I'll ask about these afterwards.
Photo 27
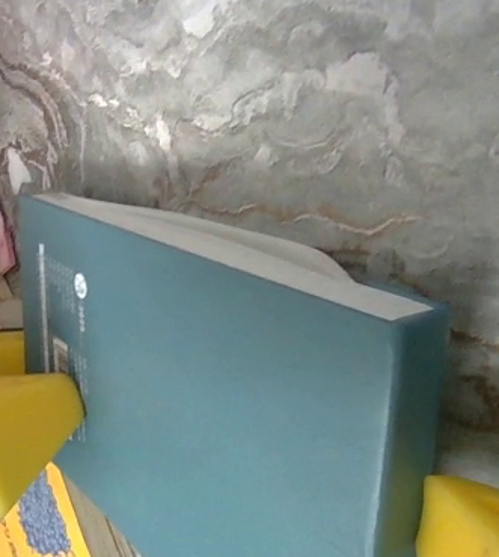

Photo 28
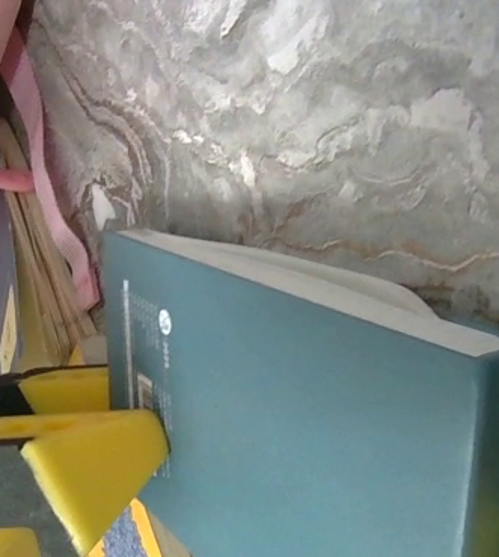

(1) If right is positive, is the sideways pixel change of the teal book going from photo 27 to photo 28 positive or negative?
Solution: Positive
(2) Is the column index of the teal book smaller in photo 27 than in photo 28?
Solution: Yes
